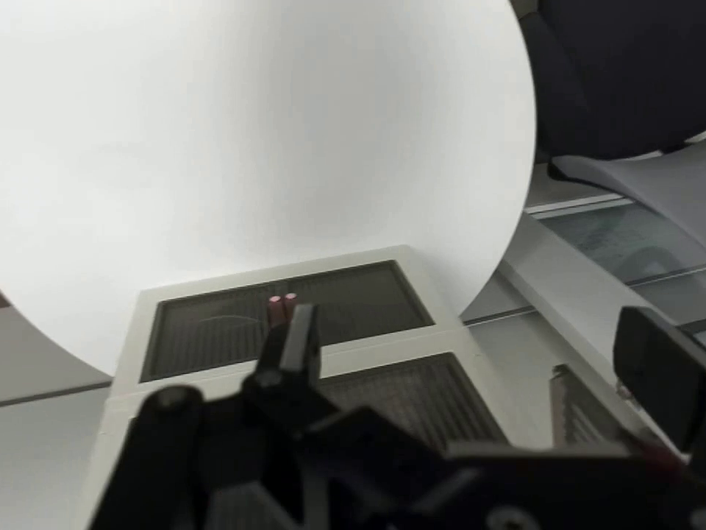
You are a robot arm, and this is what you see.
Please determine how far apart the point at (187, 245) and the round table near (230, 133) are. In inches, please. Number only.
Answer:
7.6
Looking at this photo, is the point at (603, 92) farther from the camera than the round table near (230, 133)?
Answer:
yep
how far is the point at (603, 92) from the point at (631, 85) in real life
In inches, please. Number only.
Answer:
2.4
I want to know how far the point at (241, 242) is from the camera. In inches, please. Number only.
Answer:
34.0
